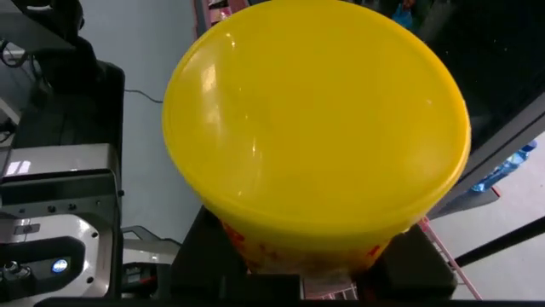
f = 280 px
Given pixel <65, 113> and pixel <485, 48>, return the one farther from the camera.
pixel <65, 113>

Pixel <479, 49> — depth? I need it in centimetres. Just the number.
39.3

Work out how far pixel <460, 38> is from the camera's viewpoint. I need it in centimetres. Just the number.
41.4

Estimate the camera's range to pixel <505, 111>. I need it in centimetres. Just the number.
36.9

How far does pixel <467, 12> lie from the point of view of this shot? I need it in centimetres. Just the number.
37.8

